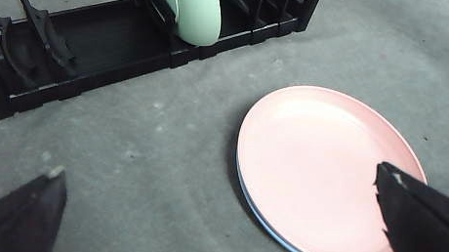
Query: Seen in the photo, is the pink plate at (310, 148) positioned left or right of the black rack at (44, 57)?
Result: right
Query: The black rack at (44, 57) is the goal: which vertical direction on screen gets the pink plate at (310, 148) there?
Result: up
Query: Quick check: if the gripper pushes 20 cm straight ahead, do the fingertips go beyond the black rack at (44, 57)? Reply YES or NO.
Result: NO
